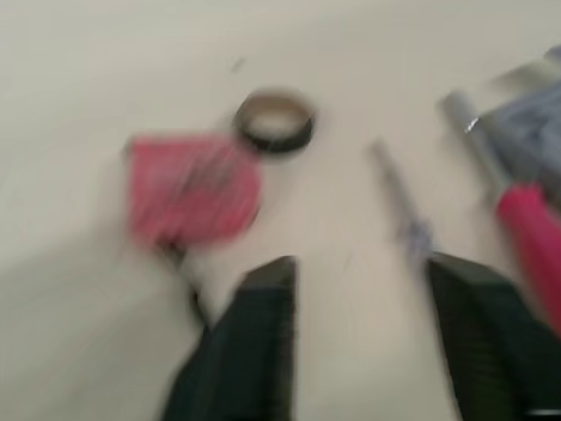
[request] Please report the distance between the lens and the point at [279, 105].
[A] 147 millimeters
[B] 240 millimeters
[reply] [B] 240 millimeters
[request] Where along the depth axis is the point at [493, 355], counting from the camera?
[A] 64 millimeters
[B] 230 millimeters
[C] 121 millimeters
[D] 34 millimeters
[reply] [A] 64 millimeters
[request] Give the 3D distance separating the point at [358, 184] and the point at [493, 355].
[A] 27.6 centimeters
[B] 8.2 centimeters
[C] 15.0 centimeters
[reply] [C] 15.0 centimeters
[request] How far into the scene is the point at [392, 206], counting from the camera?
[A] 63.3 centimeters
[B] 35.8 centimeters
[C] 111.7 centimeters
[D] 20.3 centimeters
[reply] [D] 20.3 centimeters
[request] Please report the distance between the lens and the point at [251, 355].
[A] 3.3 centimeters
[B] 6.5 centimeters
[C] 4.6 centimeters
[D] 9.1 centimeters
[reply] [B] 6.5 centimeters
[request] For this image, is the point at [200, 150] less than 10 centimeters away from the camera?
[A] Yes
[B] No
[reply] [B] No
